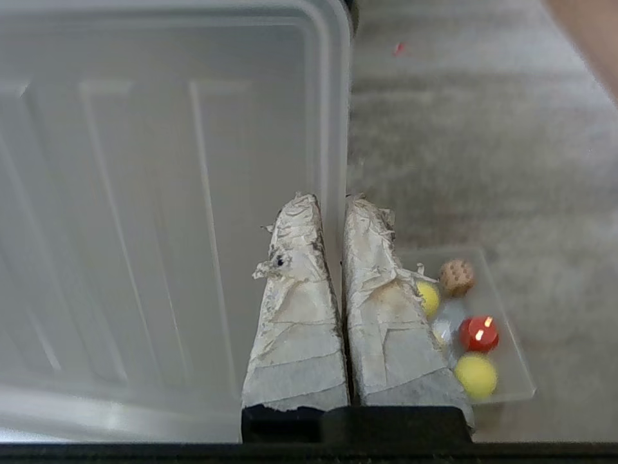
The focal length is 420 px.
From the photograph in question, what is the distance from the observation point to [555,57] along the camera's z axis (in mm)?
1222

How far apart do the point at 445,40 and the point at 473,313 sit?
35.46 inches

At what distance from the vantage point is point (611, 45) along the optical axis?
1256 millimetres

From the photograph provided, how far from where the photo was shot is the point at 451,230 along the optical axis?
87.4cm

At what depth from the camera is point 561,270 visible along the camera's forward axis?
2.702ft

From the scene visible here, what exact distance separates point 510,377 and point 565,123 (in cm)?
72.2

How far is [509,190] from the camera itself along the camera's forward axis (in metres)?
0.936

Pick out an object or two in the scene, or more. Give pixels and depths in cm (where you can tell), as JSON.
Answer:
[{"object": "beige die", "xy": [456, 276], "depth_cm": 75.2}, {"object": "tennis ball", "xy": [428, 297]}, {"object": "clear box", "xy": [515, 387]}, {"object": "red die", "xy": [478, 333], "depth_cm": 69.5}, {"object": "ribbed clear lid", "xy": [107, 193]}]

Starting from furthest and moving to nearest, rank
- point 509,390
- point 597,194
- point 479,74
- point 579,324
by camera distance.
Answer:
point 479,74, point 597,194, point 579,324, point 509,390

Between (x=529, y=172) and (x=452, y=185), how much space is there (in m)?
0.188

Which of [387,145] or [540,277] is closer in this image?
[540,277]

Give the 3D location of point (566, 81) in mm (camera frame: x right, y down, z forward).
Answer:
(704, -412, 1156)

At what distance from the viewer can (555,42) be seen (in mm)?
1265

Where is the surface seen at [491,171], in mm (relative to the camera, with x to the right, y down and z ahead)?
(419, -140, 968)

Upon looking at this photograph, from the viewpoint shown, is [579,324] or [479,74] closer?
[579,324]

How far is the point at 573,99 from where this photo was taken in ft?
3.652

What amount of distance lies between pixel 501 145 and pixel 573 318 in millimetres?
440

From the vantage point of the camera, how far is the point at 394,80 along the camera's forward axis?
45.90 inches
